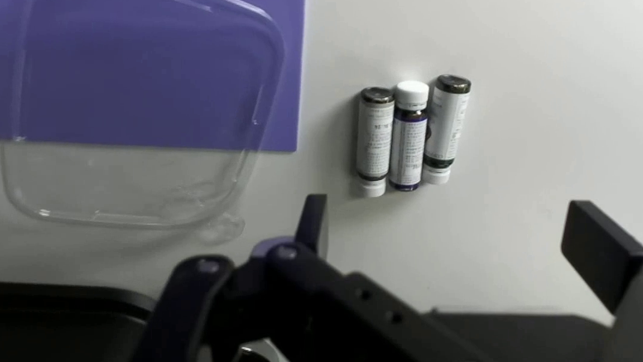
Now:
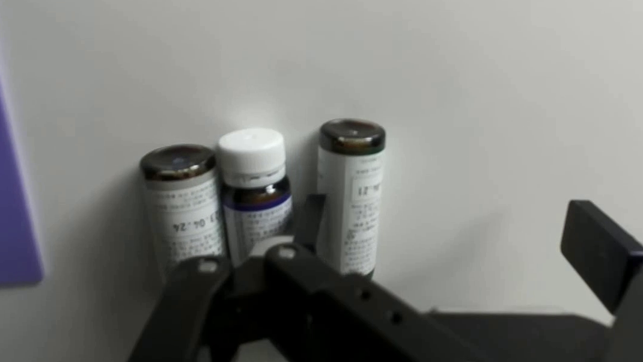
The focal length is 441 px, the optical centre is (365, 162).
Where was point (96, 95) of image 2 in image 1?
[342, 59]
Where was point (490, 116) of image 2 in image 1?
[535, 83]
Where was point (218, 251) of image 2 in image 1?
[389, 141]
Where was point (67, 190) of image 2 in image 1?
[318, 105]
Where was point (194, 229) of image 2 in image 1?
[383, 128]
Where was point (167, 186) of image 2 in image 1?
[376, 106]
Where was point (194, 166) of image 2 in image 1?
[386, 97]
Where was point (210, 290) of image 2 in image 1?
on the gripper
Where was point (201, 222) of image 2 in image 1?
[387, 125]
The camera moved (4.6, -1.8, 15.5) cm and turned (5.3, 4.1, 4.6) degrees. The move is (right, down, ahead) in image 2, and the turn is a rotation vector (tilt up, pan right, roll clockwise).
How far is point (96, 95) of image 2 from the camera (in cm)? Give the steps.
Same point in image 1: (342, 59)
Lens distortion: small
Without the rotation = (342, 59) rotated by (-5.3, -4.1, -4.6) degrees = (304, 104)
Parallax in x = 304 - 96 = 208 px
Pixels from centre = 304 - 365 = -61 px
Depth = (focal length * move right - pixels from centre * move ahead) / parallax = (441 * 4.6 - (-61) * 15.5) / 208 = (2028.6 - (-945.5)) / 208 = 2974.1 / 208 = 14.3 cm
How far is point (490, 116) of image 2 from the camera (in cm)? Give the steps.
Same point in image 1: (535, 83)
Lens distortion: small
Without the rotation = (535, 83) rotated by (-5.3, -4.1, -4.6) degrees = (493, 114)
Parallax in x = 493 - 490 = 3 px, too small to triangulate
Depth by eye ~ 17.8 cm
